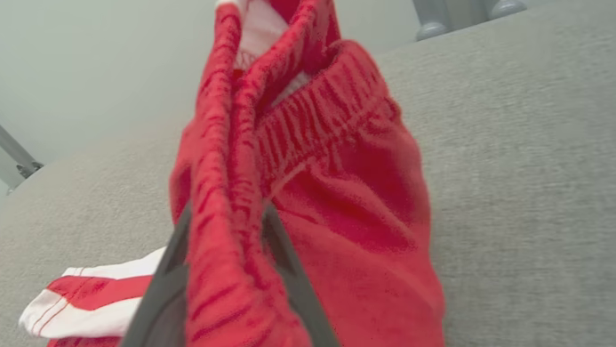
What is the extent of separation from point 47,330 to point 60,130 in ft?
2.706

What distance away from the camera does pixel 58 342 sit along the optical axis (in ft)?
0.775

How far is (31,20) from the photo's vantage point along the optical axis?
72.5 centimetres

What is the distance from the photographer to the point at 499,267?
18.0 cm

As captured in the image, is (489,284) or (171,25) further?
(171,25)

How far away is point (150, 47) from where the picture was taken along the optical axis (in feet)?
2.377

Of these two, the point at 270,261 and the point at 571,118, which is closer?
the point at 270,261

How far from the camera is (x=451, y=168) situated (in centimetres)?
22.6

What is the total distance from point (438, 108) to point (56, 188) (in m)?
0.400

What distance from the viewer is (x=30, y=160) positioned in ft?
3.270

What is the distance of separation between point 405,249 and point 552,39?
0.198 m

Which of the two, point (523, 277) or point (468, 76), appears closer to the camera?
point (523, 277)

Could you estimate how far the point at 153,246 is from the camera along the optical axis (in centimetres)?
27.8

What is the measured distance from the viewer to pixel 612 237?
0.173 meters

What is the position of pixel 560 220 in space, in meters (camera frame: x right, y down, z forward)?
(0.093, 0.018, 0.185)

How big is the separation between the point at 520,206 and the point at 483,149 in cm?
4.0

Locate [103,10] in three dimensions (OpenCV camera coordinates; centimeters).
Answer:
(-34.1, -27.8, 68.8)

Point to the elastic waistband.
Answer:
[231, 300]
